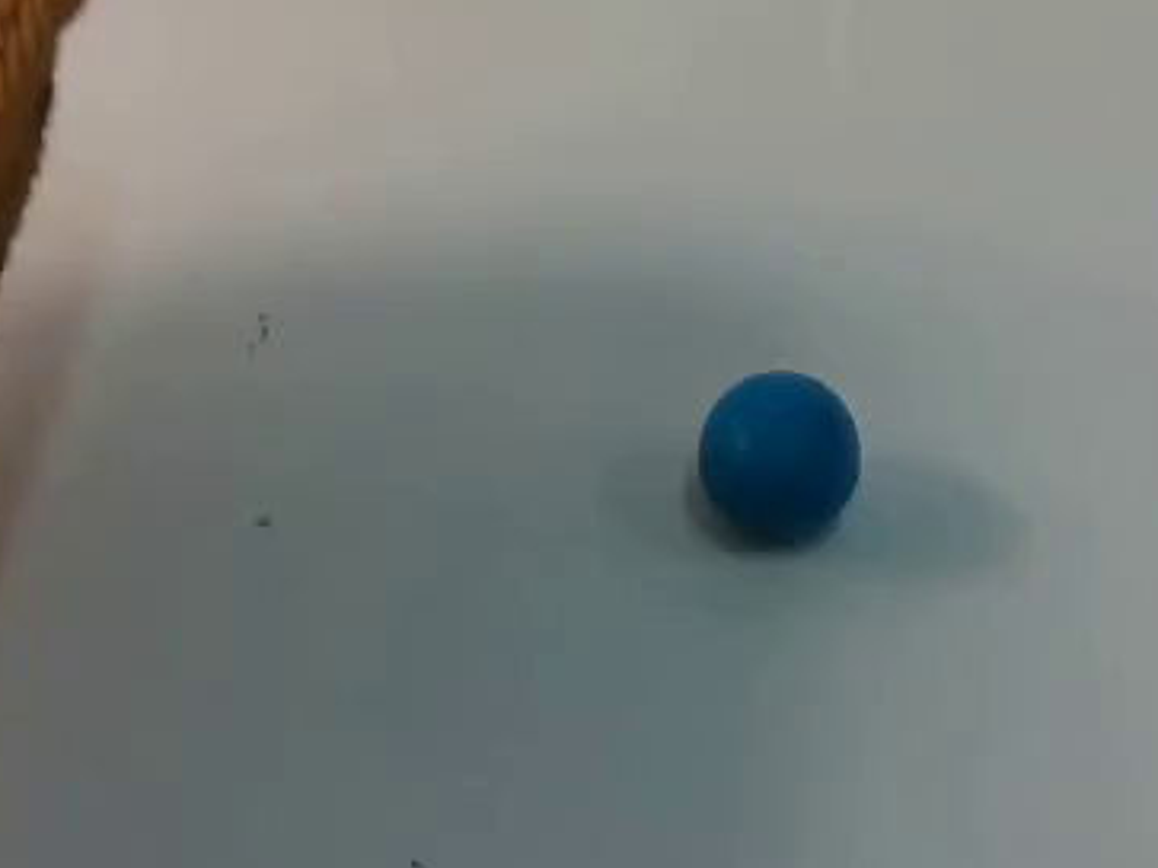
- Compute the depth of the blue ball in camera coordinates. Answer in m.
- 0.491 m
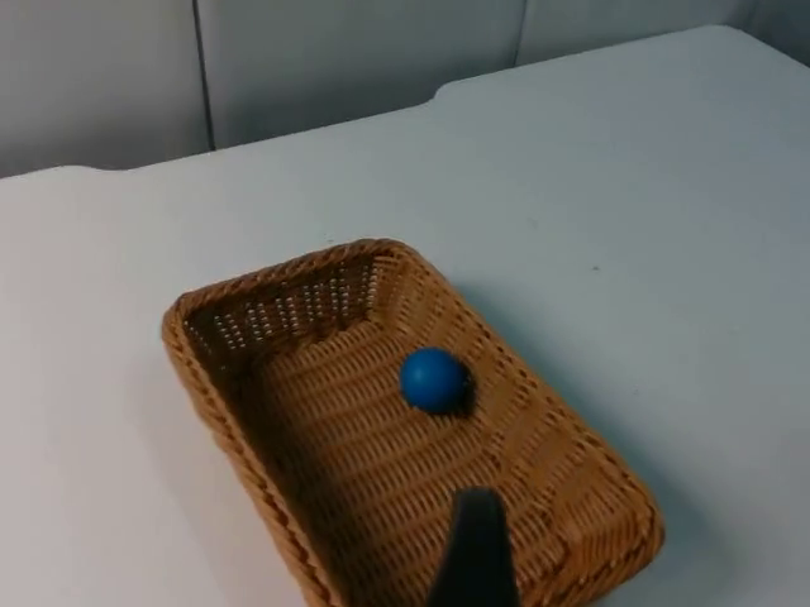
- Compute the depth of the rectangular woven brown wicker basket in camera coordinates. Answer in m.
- 0.570 m
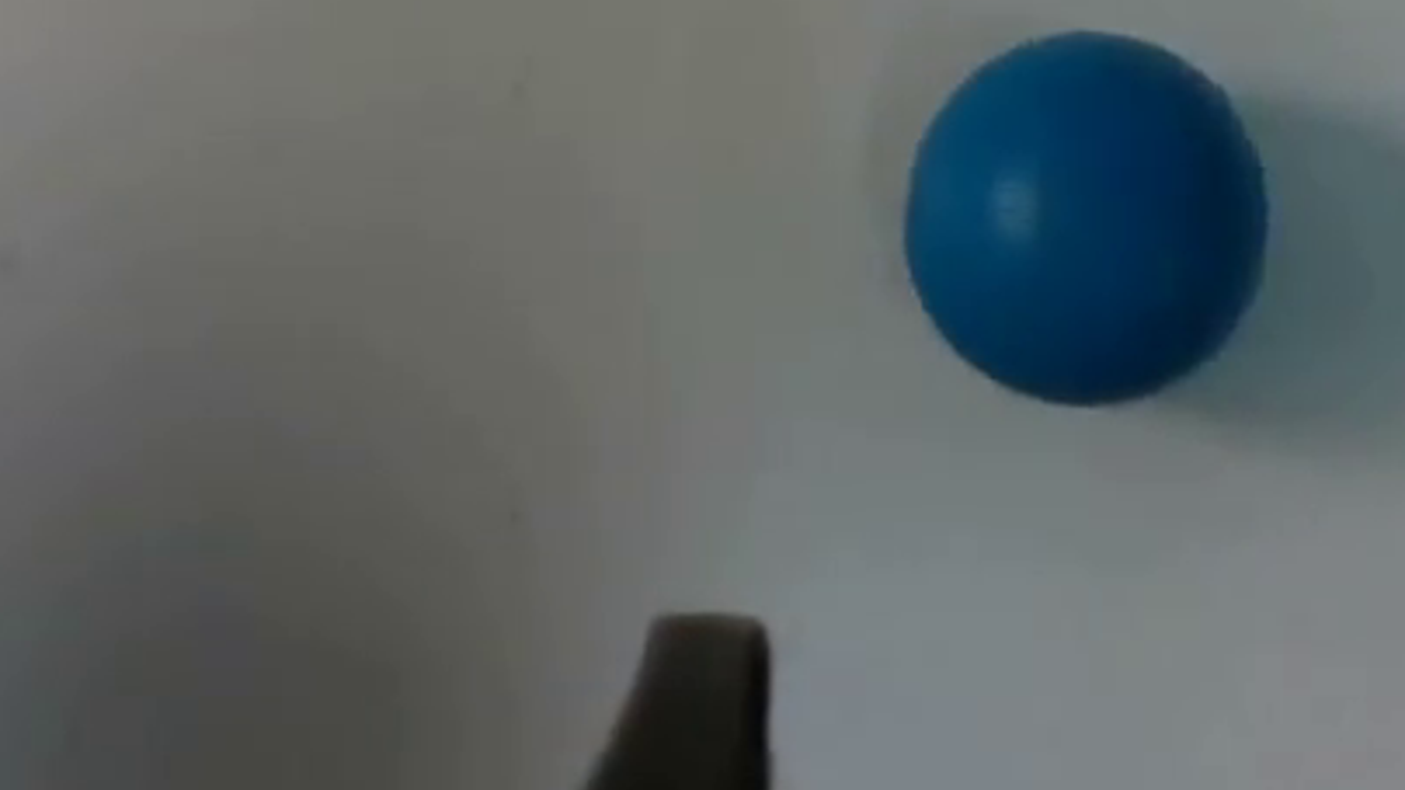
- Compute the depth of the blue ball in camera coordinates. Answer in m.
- 0.238 m
